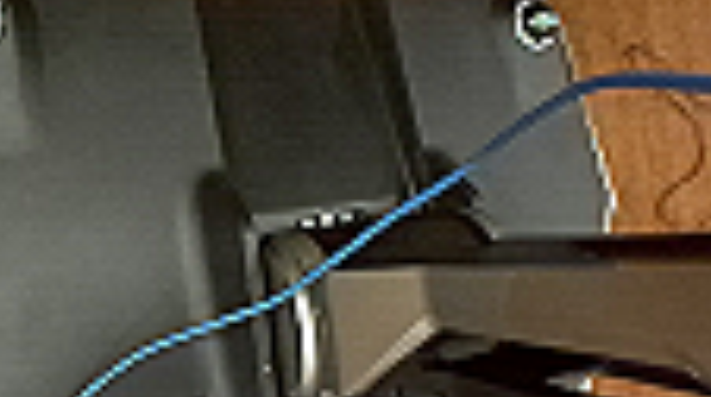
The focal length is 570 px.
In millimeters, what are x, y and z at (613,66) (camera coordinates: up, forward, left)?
(251, 1130, -483)

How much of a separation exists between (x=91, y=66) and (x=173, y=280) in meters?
0.170

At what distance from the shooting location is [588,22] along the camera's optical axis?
3.648 ft

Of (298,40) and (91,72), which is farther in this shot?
(298,40)

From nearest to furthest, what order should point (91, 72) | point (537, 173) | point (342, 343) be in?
point (342, 343)
point (91, 72)
point (537, 173)

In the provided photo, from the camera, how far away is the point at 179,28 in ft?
1.445

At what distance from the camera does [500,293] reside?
251mm

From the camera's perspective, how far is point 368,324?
0.320 m

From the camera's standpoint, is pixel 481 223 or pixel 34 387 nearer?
pixel 34 387

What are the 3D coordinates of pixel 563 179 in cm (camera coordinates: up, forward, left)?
(2.0, 61.2, -21.1)

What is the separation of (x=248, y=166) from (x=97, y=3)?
17.1 centimetres

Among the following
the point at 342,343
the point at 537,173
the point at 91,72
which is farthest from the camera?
the point at 537,173

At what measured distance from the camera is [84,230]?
0.381 metres

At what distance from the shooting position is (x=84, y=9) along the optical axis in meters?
0.408

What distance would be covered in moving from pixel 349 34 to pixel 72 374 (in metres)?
0.367

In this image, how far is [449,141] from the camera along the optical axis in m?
0.555

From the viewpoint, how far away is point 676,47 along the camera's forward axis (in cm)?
121.8

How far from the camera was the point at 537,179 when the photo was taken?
1.957 feet

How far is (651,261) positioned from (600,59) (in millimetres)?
1022

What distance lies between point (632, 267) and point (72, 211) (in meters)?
0.340

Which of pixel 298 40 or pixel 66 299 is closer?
pixel 66 299

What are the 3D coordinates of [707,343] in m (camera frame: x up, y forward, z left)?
(-0.043, 0.185, -0.105)

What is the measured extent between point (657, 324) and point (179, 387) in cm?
30.3
